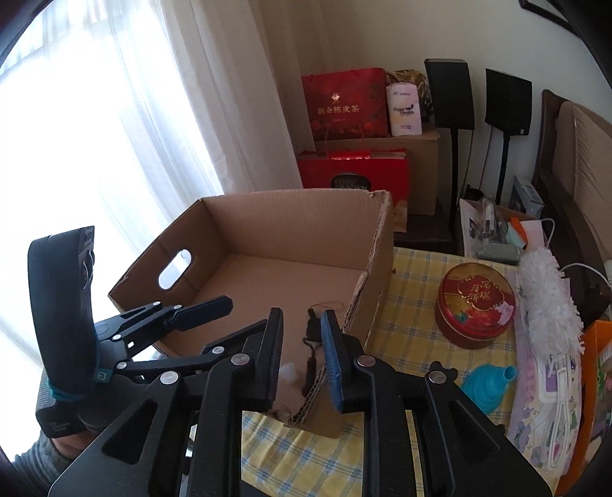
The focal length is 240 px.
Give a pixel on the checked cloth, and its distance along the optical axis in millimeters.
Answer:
[413,306], 293 millimeters

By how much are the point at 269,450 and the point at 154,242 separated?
13.73 inches

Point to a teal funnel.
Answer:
(489, 386)

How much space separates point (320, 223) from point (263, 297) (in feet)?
0.489

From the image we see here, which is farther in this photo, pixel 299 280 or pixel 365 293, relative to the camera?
pixel 299 280

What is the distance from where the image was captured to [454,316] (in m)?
0.217

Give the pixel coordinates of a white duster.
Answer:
(547, 302)

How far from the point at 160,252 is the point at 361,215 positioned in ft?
1.057

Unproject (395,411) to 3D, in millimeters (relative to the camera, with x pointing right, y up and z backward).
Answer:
(27, -44, -51)

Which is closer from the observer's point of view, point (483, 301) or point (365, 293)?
point (365, 293)

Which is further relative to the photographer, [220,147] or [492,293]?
[220,147]

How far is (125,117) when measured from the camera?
0.855 feet

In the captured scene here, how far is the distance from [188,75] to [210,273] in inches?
14.67

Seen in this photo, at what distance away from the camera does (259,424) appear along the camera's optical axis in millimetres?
222

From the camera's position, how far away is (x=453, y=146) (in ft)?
2.065

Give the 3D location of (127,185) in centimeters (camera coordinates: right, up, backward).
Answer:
(-29.5, 11.6, -31.3)

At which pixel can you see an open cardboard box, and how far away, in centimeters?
(290, 226), 36.0 centimeters

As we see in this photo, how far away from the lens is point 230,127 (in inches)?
15.92

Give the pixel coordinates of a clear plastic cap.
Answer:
(288,373)

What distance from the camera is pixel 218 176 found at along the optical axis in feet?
1.233

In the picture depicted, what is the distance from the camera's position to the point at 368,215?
0.929 ft

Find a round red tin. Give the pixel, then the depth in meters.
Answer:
(476, 306), 0.211 meters

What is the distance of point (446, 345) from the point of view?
237 millimetres
